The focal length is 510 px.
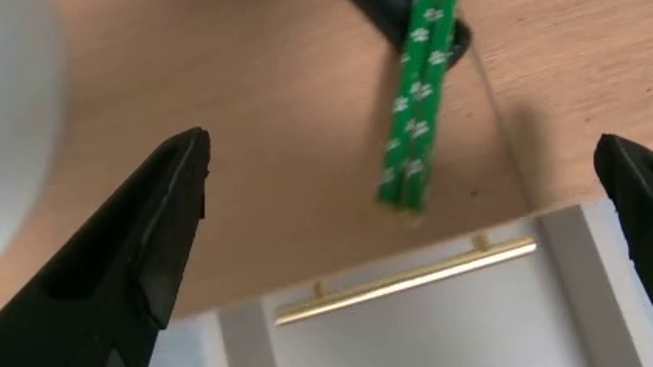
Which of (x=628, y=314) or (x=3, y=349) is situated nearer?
(x=3, y=349)

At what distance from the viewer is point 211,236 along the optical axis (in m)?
0.188

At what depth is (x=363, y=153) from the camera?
186mm

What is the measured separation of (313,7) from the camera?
0.662ft

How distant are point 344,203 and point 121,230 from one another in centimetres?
10.1

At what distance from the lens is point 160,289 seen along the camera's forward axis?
0.325 ft

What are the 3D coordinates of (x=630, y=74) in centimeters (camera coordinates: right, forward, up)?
(10.9, 17.4, 3.9)

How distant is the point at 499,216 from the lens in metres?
0.178

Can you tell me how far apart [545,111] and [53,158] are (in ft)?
0.607

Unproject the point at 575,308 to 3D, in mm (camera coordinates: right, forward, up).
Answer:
(259, 519, -130)

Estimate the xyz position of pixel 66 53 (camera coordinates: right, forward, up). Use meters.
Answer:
(-0.103, 0.210, 0.052)

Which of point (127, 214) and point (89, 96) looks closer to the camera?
point (127, 214)

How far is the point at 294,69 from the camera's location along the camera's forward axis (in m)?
0.198

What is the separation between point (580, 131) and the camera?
0.574 ft

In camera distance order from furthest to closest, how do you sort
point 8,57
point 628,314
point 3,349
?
point 628,314 > point 8,57 > point 3,349

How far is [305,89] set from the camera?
195 mm

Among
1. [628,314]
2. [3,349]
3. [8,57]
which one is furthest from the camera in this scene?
[628,314]

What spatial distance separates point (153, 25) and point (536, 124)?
0.156m

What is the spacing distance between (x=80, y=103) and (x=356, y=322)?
1.382 ft

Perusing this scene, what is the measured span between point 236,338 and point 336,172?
332 millimetres

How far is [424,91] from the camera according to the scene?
173 millimetres

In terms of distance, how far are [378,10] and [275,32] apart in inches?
1.71

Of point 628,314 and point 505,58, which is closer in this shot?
point 505,58
